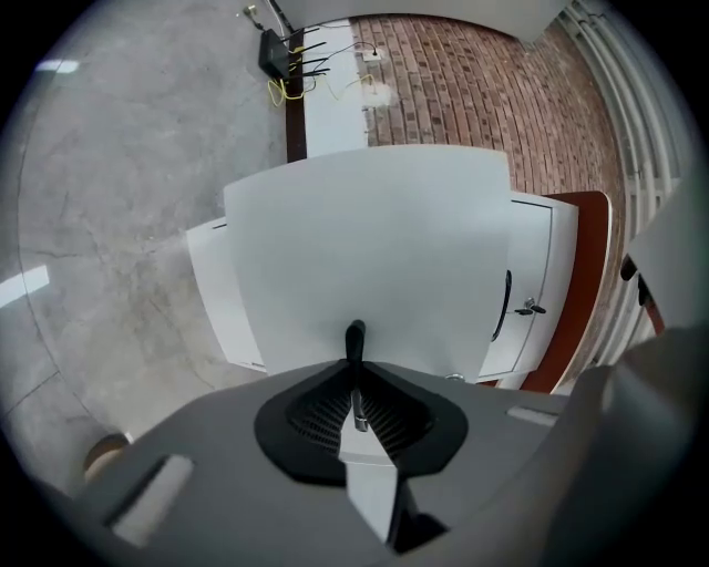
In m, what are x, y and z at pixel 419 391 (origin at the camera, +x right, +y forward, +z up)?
(0.028, 0.062, -0.047)

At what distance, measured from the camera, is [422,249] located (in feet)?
0.300

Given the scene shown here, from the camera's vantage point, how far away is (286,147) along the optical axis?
599 mm

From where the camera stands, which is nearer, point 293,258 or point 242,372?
point 293,258

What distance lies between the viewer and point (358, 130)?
585 millimetres

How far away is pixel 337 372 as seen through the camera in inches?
3.32

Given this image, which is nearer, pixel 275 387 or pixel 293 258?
pixel 275 387

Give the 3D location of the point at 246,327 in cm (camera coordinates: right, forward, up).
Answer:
(-21.1, 28.9, -8.9)

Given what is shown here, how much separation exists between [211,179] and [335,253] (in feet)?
1.506

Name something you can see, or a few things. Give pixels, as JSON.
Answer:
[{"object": "power strip", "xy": [277, 50]}, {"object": "thin black handle", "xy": [356, 337]}]

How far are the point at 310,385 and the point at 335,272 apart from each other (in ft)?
0.210

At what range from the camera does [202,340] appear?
28.3 cm

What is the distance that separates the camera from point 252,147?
0.416m

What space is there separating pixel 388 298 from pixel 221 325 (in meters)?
0.382

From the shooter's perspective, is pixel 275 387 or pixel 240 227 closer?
pixel 275 387

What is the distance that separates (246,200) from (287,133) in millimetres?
808

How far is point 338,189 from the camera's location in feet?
0.338

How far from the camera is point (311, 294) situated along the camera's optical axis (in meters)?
0.108
